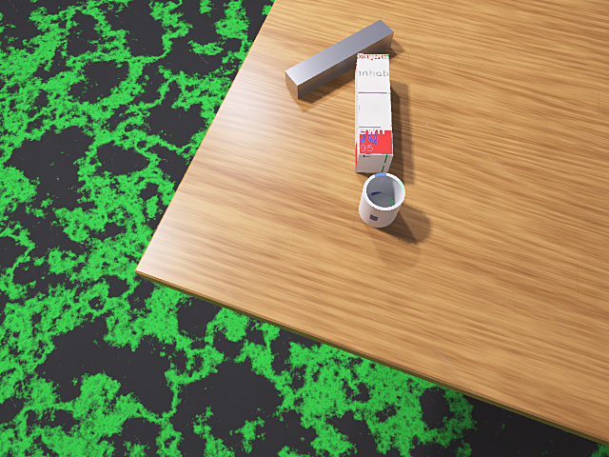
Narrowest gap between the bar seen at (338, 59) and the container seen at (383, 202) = 14.0 centimetres
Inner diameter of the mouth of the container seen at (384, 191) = 3.2 centimetres
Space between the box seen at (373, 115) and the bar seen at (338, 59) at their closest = 1.1 centimetres
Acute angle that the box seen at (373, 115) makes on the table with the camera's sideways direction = 88 degrees
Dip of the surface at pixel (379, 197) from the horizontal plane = 2 degrees
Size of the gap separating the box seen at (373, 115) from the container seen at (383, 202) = 2.3 centimetres
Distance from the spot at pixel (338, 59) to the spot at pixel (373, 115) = 9.2 centimetres
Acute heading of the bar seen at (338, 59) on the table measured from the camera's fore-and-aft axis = 58 degrees
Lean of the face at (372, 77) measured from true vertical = 90 degrees
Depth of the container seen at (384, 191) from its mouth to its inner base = 3.3 centimetres
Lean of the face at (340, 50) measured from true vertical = 90 degrees
